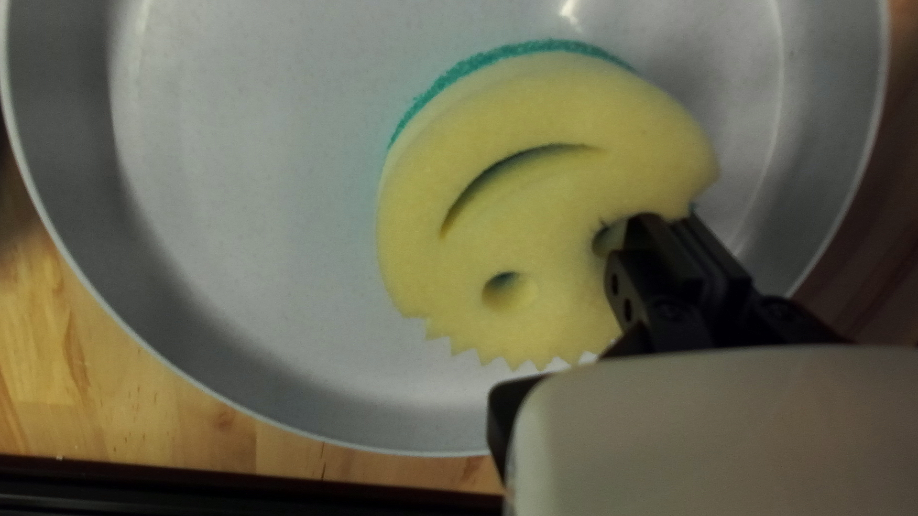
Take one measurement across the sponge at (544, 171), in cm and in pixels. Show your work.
Actual span: about 9.6 cm
Edges: (442, 335), (615, 58)
Apparent span = sqrt((615 - 442)^2 + (335 - 58)^2) = 327 px
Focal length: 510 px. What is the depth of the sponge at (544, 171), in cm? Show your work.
Distance = focal length * actual span / apparent span = 510 * 9.6 / 327 = 15.0 cm
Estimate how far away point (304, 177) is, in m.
0.173
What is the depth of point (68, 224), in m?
0.157
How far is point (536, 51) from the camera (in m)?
0.132
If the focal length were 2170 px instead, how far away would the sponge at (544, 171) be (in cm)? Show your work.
Distance = focal length * actual span / apparent span = 2170 * 9.6 / 327 = 63.7 cm
